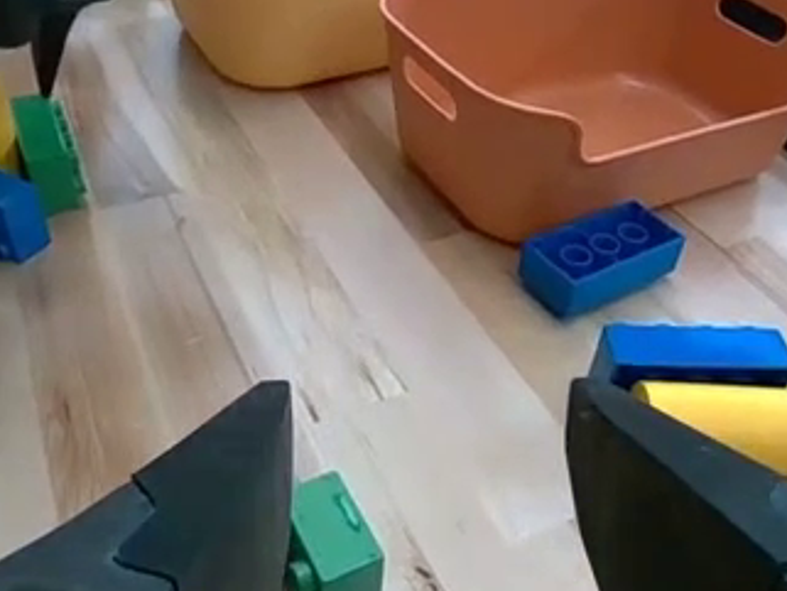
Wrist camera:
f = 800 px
The remaining forward travel before the fingers are even with the green block is 8.3 cm.
The gripper, to aim squarely at the green block, must move in the image down.
The horizontal offset in the image from the tool tip to the green block is 1.4 cm to the left.
